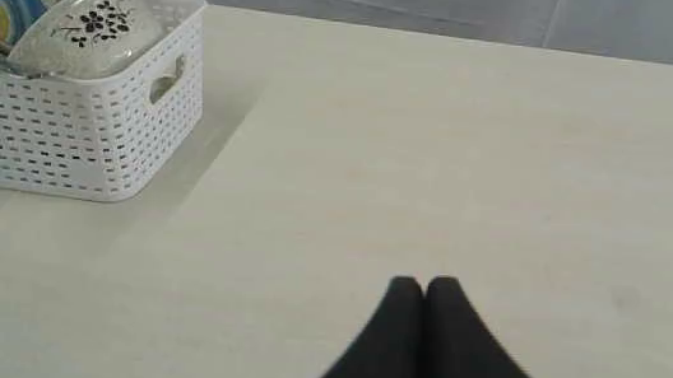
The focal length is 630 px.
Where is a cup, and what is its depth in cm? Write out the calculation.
Pixel: (103, 24)
Opposite edges: (58, 3), (107, 76)
Apparent size = sqrt((107 - 58)**2 + (76 - 3)**2) = 88 px
Actual size ~ 5.1 cm
Depth = focal length * actual size / apparent size = 630 * 5.1 / 88 = 36.5 cm
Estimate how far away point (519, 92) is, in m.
0.571
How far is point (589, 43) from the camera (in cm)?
87.8
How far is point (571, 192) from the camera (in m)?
0.452
